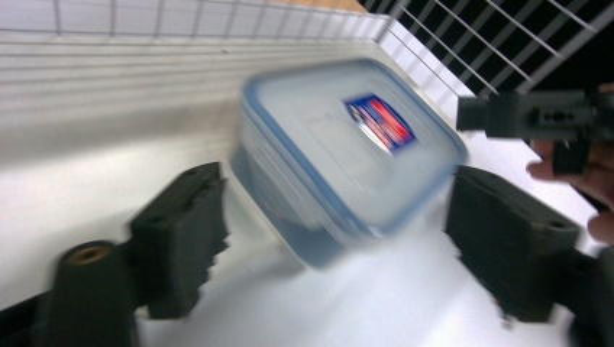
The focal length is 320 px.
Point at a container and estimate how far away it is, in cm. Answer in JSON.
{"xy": [355, 151], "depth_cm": 14.1}
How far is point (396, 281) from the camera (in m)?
0.189
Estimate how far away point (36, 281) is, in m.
0.106
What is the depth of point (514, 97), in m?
0.154
